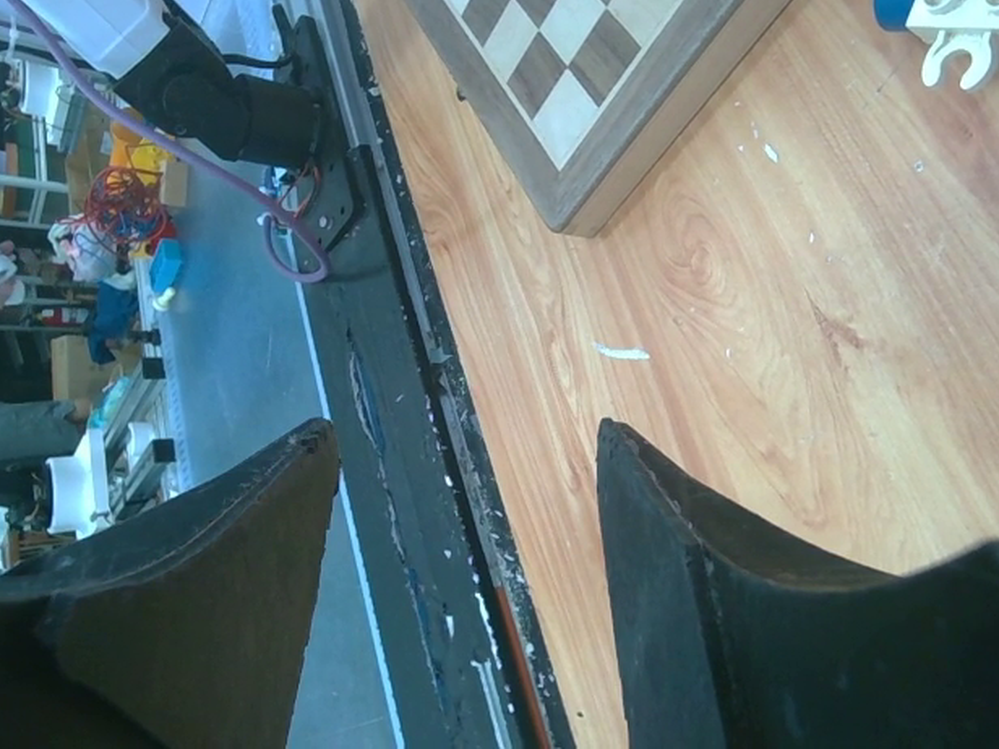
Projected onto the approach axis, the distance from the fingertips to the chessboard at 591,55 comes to 214 millimeters.
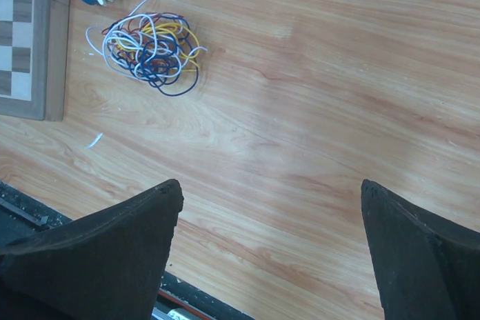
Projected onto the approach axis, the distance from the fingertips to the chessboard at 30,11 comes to 268 millimeters.
